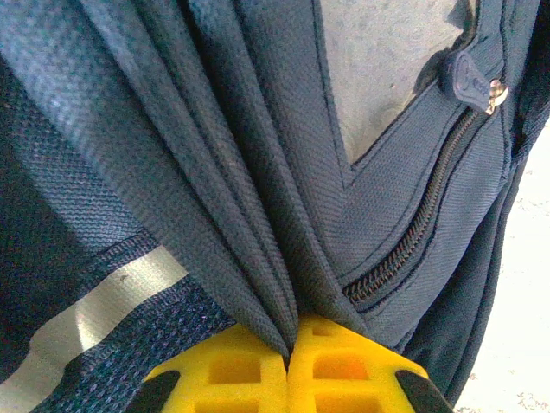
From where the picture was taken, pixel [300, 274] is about 8.4 cm away.
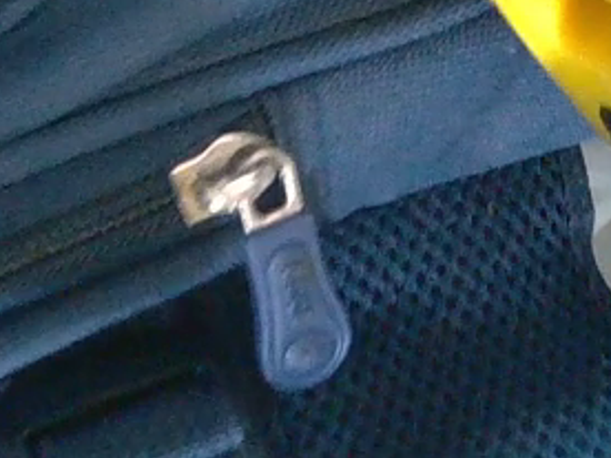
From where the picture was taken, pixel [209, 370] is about 13.1 cm away.
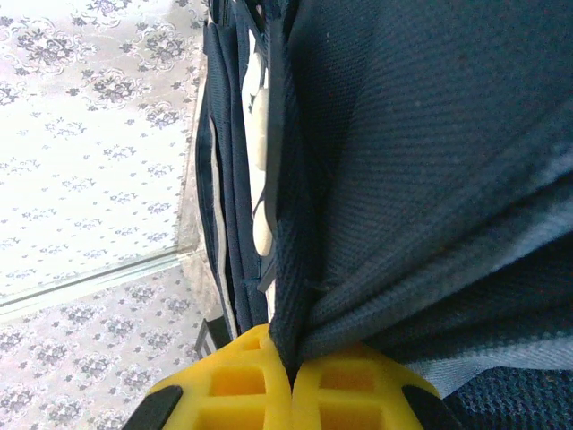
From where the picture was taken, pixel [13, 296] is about 69.8 cm away.
